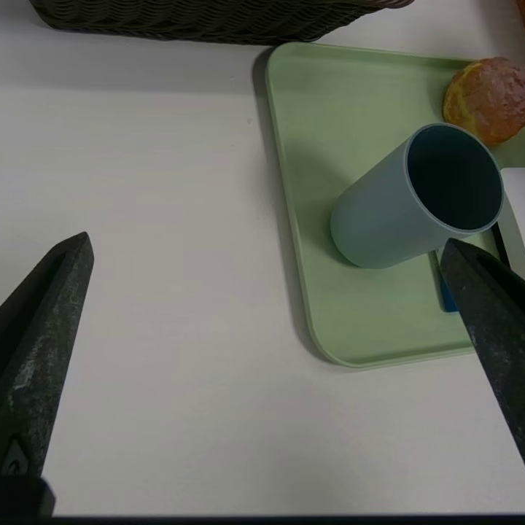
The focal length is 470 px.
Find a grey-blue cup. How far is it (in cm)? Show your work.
Location: (402, 212)
Edges: (330, 227), (495, 162)
Size in the image = sqrt((495 - 330)^2 + (227 - 162)^2) = 177 px
Physical size ≈ 11.3 cm
Distance from the camera = focal length * physical size / size in the image = 470 * 11.3 / 177 = 30.0 cm
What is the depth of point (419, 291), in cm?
37.3
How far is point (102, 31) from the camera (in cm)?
35.1
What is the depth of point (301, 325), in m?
0.339
